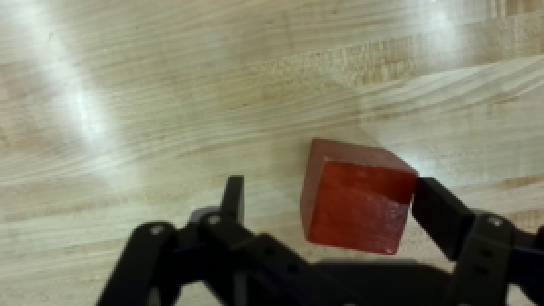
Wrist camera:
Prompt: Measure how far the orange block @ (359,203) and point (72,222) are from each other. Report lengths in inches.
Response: 7.9 inches.

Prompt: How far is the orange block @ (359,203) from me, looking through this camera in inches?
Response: 6.4 inches.

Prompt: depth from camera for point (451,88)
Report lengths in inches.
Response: 7.8 inches.

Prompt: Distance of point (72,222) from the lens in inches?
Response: 8.9 inches.

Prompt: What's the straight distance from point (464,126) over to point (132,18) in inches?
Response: 8.8 inches.

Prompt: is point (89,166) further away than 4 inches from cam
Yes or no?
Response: Yes.

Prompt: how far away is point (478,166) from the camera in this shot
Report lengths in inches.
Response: 8.3 inches.

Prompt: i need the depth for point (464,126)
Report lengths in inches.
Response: 8.0 inches.

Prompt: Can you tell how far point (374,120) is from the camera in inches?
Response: 8.0 inches.

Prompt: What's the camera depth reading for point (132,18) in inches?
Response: 7.7 inches.

